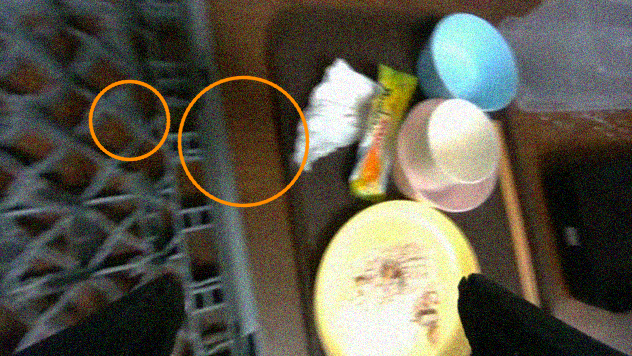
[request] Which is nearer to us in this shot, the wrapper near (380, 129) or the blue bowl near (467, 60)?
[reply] The wrapper.
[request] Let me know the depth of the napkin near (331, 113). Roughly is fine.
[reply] That's 0.32 meters.
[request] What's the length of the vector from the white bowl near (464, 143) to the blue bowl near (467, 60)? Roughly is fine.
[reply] Roughly 0.16 meters.
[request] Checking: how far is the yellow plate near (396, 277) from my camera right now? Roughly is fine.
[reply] Roughly 0.33 meters from the viewpoint.
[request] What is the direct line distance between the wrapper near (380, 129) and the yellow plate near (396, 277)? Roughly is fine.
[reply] My estimate is 0.15 meters.
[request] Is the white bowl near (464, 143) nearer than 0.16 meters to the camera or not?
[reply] no
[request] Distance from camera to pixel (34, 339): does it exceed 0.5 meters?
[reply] no
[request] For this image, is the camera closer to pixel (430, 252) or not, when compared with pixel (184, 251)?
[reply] no
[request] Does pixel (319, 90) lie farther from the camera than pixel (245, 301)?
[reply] yes
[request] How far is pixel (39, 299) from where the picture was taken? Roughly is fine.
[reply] Its depth is about 0.23 meters.
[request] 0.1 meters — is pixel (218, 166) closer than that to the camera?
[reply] no
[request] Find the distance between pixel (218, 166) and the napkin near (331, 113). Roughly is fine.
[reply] Roughly 0.14 meters.
